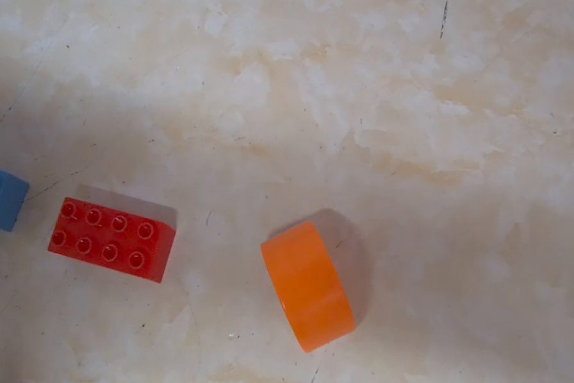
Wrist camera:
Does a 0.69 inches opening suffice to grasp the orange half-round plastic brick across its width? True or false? False
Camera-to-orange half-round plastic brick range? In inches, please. Approximately 8.7 inches
